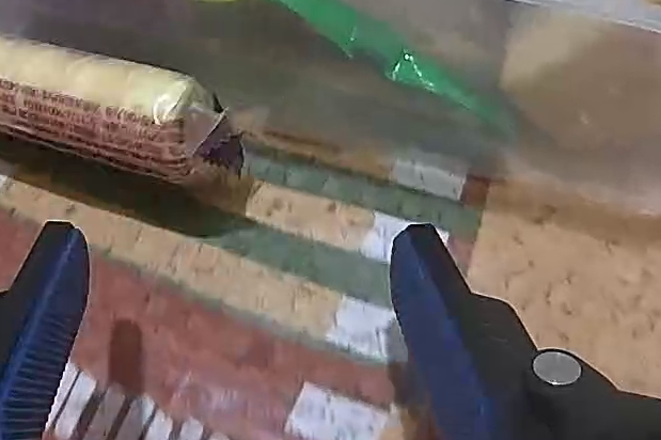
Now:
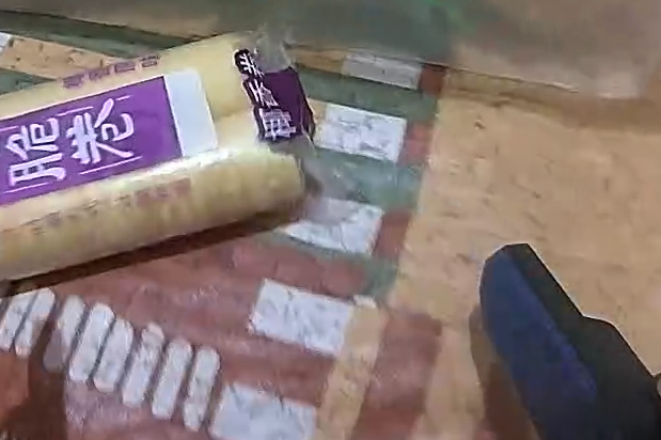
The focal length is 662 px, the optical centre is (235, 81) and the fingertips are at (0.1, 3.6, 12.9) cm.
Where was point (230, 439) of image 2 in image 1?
out of view
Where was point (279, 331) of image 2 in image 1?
[314, 433]
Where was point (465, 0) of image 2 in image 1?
[515, 117]
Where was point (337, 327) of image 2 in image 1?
[371, 432]
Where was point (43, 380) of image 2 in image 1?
out of view
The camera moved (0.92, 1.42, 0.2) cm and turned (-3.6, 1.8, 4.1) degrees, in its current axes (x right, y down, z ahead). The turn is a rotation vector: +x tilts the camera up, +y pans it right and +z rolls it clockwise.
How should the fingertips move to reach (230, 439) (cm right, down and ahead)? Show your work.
Same point in image 1: out of view, so can't triangulate
Depth by eye ~ 12.1 cm
Right of the camera ~ -0.1 cm
Down from the camera ~ 7.3 cm
From the fingertips = (right, down, depth) - fingertips = (-0.1, 7.3, 12.1) - (0.1, 3.6, 12.9) = (-0.2, 3.7, -0.8) cm
Would the fingertips close on that exact spot? no
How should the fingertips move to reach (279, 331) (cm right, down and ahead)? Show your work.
Same point in image 1: (314, 433)
Lens distortion: too large to triangulate
Depth by eye ~ 13.2 cm
Right of the camera ~ 0.9 cm
Down from the camera ~ 5.3 cm
From the fingertips = (right, down, depth) - fingertips = (0.9, 5.3, 13.2) - (0.1, 3.6, 12.9) = (0.8, 1.7, 0.3) cm
Would the fingertips close on that exact spot? maybe
